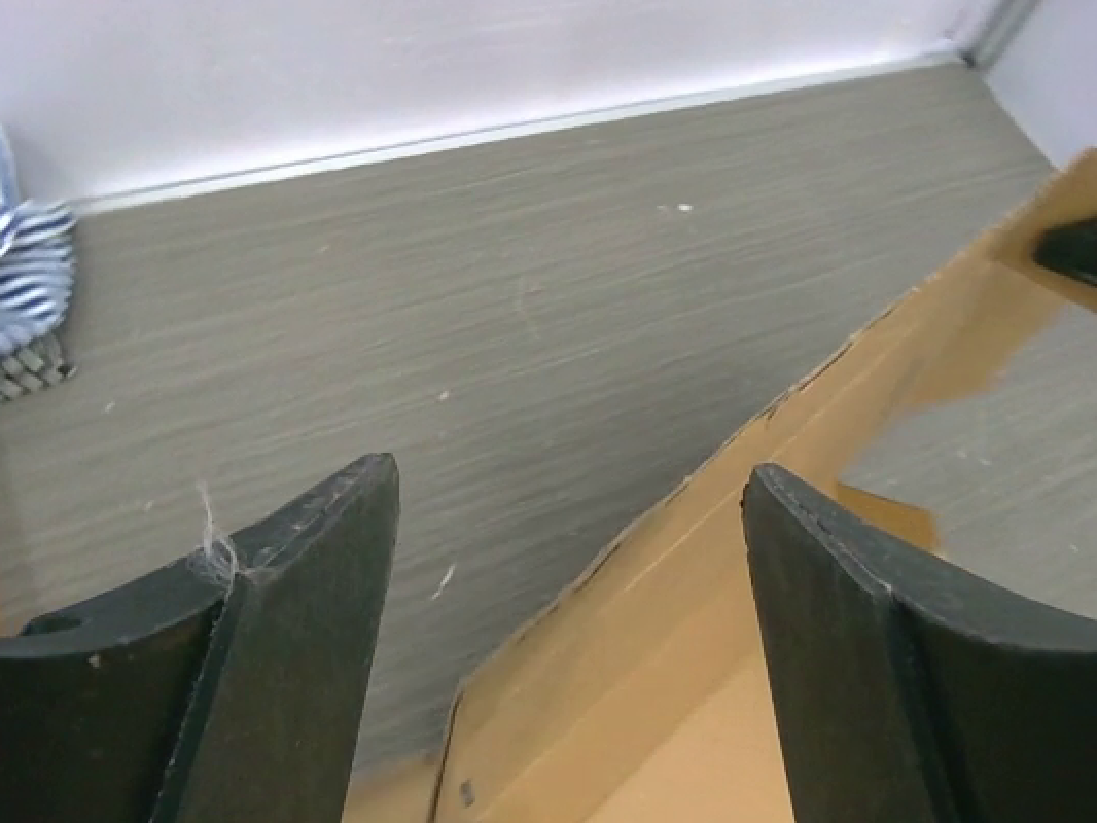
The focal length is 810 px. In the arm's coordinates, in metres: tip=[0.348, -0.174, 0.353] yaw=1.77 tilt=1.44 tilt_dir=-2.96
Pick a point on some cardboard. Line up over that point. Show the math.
Cardboard: at (585, 772)
Going straight down, the gripper lands at: (462, 732)
Gap right in the image ≈ 0.065 m
Gap up in the image ≈ -0.019 m
Image right, in the arm's axes = (cos(yaw), sin(yaw)) = (cos(1.77), sin(1.77)) = (-0.198, 0.980)
Image up, in the arm's axes = (-sin(yaw), cos(yaw)) = (-0.980, -0.198)
Move = gap right · image right + gap up · image up = 0.065 · (-0.198, 0.980) + (-0.019) · (-0.980, -0.198) = (0.006, 0.067) m
Goal = tip + move = (0.348, -0.174) + (0.006, 0.067) = (0.354, -0.107) m
Distance to move = √(0.006² + 0.067²) = 0.067 m
Already lined up (within 0.02 m)? 0.067 ≥ 0.02, so no
